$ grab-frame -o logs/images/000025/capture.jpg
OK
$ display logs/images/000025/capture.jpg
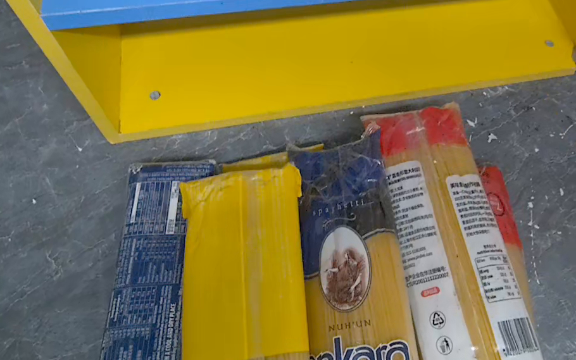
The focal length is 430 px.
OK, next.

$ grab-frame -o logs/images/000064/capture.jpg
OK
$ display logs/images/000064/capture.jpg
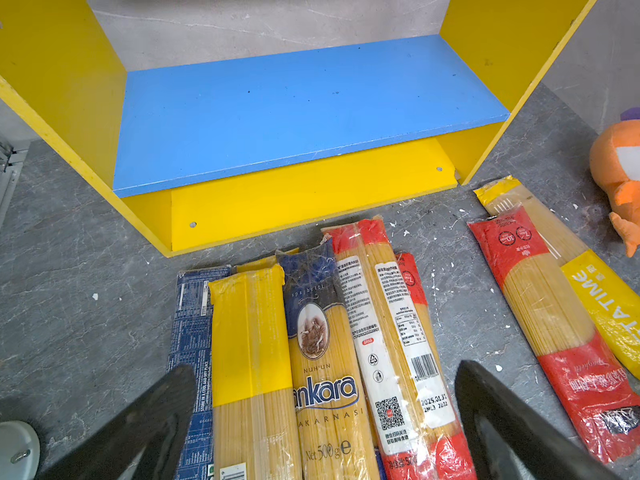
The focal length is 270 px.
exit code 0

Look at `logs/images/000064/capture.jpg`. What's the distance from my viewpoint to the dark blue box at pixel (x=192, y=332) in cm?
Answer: Around 31.8 centimetres.
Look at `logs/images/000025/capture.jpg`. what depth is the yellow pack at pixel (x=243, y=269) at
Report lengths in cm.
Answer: It's roughly 29.9 centimetres from the lens.
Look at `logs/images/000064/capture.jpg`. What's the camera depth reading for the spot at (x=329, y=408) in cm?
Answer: It's about 27.1 centimetres away.
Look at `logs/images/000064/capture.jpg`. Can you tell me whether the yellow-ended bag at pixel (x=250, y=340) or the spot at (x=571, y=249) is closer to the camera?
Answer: The yellow-ended bag at pixel (x=250, y=340), I think.
